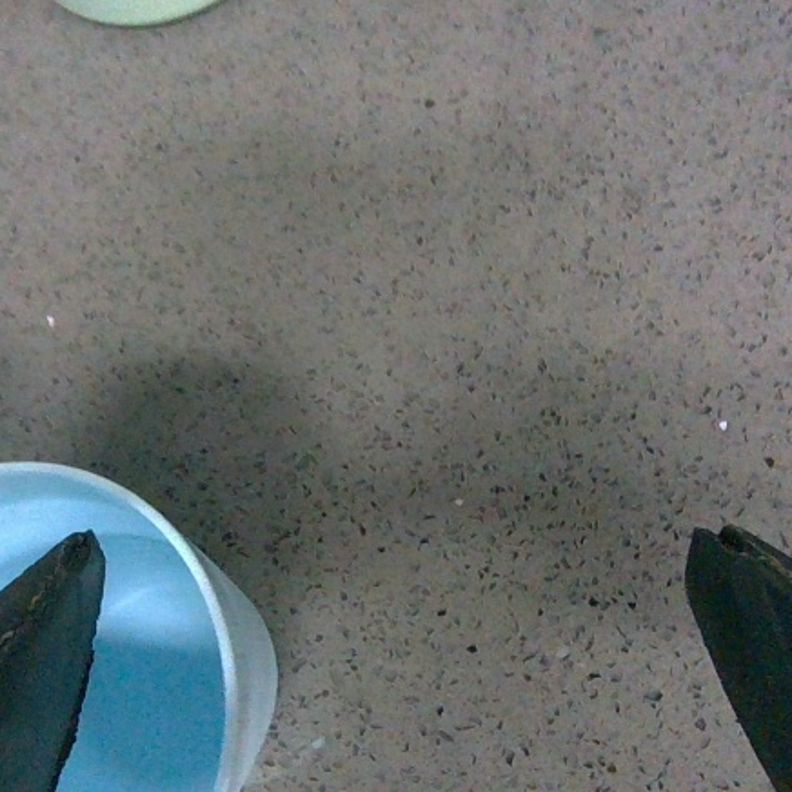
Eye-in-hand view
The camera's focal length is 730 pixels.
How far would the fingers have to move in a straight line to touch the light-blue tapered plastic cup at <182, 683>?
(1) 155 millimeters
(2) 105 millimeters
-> 2
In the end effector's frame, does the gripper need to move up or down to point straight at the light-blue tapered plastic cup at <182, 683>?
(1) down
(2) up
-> 1
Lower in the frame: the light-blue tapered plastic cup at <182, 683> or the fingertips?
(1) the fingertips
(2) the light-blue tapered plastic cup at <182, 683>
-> 2
